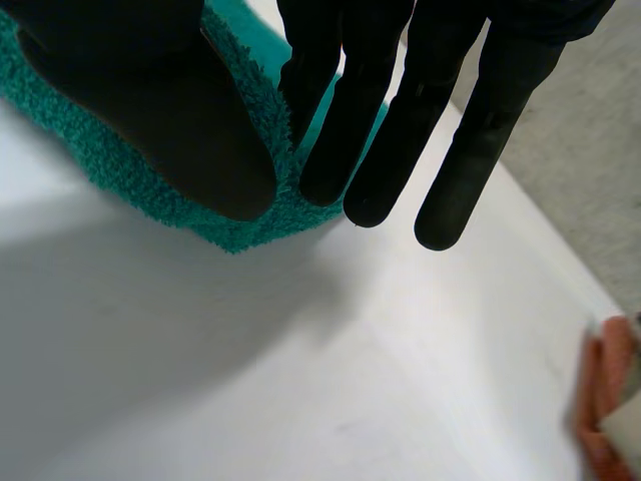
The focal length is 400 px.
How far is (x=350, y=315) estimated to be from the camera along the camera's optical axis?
18.5 centimetres

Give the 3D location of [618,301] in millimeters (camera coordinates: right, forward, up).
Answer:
(456, 591, -97)

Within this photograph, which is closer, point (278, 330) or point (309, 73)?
point (309, 73)

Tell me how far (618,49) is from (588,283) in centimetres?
31.7

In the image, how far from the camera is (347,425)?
5.88 inches

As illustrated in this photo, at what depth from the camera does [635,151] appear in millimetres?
539

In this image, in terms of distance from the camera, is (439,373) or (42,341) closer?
(42,341)

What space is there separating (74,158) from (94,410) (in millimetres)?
87

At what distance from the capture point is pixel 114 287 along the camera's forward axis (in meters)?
0.124

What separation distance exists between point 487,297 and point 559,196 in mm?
410

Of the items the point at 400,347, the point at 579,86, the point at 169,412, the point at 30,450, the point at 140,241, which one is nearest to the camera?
the point at 30,450

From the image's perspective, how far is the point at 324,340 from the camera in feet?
0.543

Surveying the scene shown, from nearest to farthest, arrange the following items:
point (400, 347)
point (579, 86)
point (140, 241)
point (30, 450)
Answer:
point (30, 450) < point (140, 241) < point (400, 347) < point (579, 86)

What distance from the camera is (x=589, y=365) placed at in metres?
0.337

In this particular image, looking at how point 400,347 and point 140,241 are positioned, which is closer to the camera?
point 140,241

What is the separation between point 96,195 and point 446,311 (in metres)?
0.197

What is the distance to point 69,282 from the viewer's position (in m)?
0.117

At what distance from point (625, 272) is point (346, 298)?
58.9 cm

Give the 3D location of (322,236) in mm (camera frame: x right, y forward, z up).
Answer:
(3, 205, 0)

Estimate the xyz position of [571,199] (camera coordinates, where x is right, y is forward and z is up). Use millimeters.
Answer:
(386, 594, 57)

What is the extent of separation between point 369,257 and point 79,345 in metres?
0.149

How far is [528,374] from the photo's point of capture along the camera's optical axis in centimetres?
26.4

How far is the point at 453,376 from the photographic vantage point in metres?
0.209
